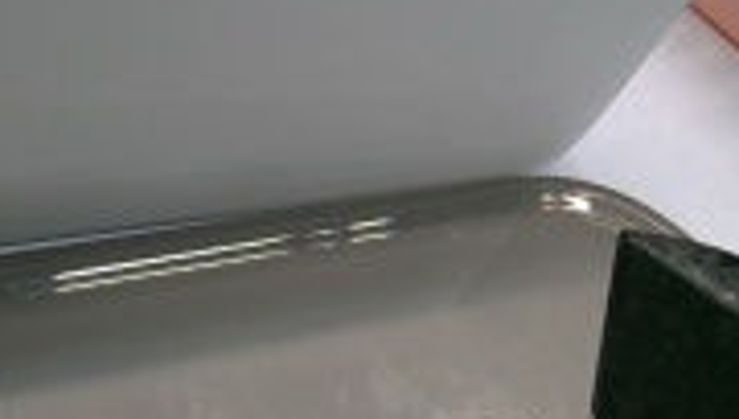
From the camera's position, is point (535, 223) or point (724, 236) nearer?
point (535, 223)

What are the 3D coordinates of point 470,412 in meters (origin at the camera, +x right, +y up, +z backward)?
(0.017, -0.036, -0.163)

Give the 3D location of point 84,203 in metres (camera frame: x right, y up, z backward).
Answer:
(-0.049, 0.001, -0.149)

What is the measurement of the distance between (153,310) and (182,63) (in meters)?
0.044

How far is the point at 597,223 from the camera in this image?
21.2 cm

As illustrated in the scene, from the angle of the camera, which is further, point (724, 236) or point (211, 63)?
point (724, 236)

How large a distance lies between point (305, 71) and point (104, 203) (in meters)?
0.041

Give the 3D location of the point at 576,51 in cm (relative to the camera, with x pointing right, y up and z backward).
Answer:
(3.9, 3.0, -18.5)

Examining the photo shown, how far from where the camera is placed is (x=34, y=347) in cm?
13.8

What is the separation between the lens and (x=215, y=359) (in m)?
0.151

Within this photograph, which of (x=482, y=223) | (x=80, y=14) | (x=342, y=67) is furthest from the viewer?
(x=482, y=223)

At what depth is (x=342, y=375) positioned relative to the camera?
158 mm

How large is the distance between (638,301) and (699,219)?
0.473 feet

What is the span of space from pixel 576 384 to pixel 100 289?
0.091 m

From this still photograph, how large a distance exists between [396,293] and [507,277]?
27mm

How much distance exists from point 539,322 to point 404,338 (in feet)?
0.102

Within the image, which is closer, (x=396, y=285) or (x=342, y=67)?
(x=342, y=67)

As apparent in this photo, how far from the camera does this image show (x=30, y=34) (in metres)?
0.117

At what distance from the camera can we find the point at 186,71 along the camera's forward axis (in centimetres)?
13.7

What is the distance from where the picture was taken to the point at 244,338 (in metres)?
0.156

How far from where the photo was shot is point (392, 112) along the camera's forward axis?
6.73 inches

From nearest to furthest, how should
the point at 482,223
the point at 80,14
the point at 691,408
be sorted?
the point at 691,408, the point at 80,14, the point at 482,223

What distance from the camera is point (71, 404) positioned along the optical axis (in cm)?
13.4
